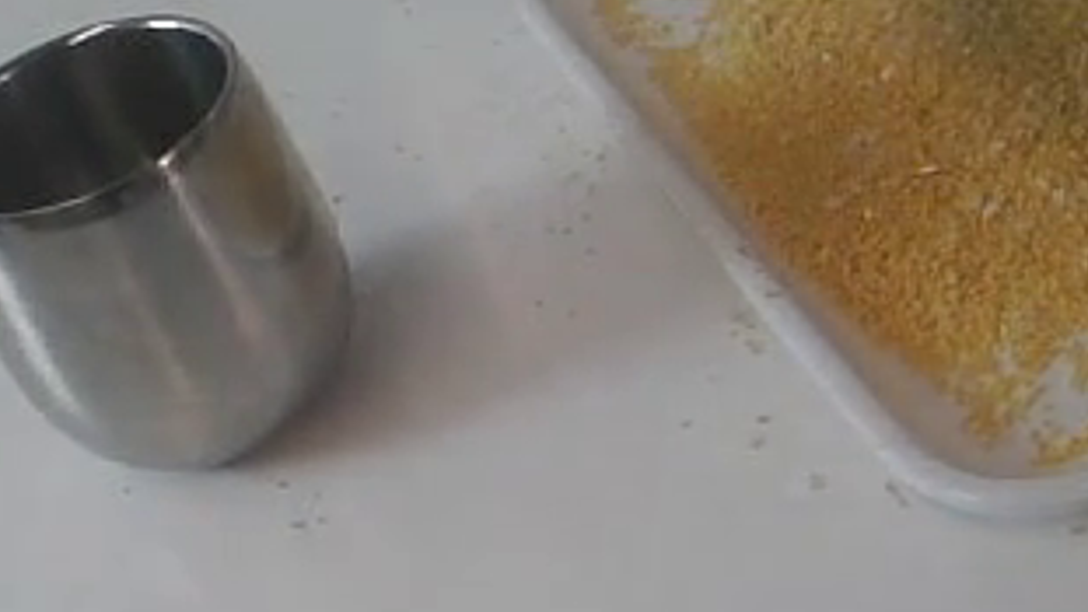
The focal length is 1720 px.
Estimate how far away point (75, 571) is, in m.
0.361
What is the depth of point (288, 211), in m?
0.346
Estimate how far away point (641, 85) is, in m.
0.429
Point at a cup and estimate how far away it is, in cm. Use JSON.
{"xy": [124, 204], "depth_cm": 31.7}
